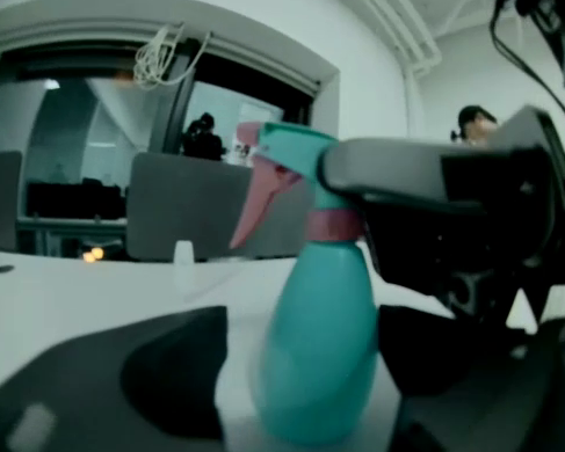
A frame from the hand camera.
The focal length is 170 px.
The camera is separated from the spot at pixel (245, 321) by 8 inches.
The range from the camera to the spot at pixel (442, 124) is 47 inches.
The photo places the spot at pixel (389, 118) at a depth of 43 inches.
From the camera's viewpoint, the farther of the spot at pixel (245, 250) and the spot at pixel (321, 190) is the spot at pixel (245, 250).
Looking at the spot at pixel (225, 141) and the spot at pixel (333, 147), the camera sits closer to the spot at pixel (333, 147).
